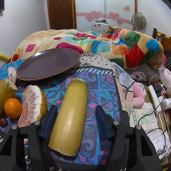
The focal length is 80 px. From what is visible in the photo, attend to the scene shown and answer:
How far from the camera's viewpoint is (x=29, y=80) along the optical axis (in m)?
0.14

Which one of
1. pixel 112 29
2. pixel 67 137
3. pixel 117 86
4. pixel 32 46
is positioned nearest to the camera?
pixel 67 137

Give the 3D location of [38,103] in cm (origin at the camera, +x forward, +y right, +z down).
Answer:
(10.3, -6.8, 2.7)

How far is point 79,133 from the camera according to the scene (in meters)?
0.08

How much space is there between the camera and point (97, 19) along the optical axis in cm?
142.1

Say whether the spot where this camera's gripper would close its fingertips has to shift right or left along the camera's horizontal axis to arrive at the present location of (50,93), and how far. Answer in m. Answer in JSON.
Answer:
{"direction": "left", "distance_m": 0.053}

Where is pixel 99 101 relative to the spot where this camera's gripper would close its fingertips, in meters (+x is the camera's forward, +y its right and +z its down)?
(0.008, 0.038, -0.012)

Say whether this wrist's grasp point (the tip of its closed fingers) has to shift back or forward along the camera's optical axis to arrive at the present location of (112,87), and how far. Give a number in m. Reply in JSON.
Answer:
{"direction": "forward", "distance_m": 0.031}

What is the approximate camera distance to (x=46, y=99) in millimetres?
135

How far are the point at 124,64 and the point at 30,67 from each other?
462 millimetres

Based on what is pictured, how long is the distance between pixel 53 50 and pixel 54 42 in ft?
0.95

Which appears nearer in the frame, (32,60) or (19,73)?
(19,73)

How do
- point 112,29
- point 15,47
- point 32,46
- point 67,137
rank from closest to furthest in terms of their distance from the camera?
point 67,137 < point 32,46 < point 112,29 < point 15,47

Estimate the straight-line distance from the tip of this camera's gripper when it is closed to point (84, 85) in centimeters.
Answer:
4.2

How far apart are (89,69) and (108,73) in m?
0.04

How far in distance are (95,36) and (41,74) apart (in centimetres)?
85.3

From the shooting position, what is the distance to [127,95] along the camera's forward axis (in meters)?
0.34

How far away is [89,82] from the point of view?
170 millimetres

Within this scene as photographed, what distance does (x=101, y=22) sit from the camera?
1283mm

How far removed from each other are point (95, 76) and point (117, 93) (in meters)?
0.06

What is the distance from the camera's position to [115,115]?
11.5 cm

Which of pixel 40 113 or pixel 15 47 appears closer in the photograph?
pixel 40 113

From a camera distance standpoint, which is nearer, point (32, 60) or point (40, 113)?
point (40, 113)

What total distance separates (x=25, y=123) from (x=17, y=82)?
5.68 inches

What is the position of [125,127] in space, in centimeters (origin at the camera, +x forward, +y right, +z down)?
(6.8, 4.2, 4.1)

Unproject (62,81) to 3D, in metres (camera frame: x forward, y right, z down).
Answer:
(0.167, -0.047, -0.008)

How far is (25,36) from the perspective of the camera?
118.4 cm
